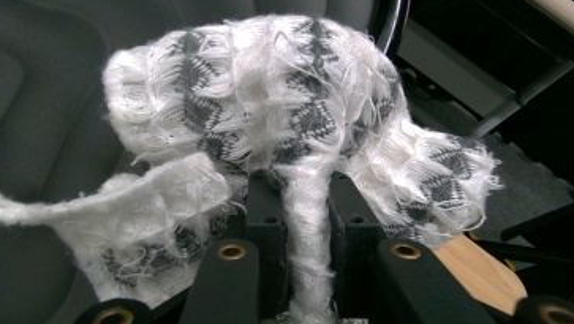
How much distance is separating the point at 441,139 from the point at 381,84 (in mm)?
27

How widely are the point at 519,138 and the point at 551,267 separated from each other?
37.18 inches

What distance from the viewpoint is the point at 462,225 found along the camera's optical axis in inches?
4.15

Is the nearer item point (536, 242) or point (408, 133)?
point (408, 133)

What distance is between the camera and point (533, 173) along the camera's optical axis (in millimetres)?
1902

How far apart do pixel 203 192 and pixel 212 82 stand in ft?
0.103

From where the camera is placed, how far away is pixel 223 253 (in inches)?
2.82

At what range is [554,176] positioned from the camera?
6.407 ft

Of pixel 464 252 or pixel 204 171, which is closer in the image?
pixel 204 171

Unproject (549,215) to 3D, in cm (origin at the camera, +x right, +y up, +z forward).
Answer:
(81.6, -16.9, 110.7)

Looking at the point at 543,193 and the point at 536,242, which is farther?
the point at 543,193

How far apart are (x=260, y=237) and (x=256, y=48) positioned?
0.174ft

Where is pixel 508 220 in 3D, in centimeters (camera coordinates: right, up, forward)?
(98.9, -26.3, 158.0)

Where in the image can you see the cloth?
(282, 117)

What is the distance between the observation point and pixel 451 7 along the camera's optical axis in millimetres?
1535

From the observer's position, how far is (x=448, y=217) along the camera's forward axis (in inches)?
4.11

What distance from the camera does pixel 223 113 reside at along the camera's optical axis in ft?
0.324

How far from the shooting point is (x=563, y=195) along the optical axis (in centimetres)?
188.9
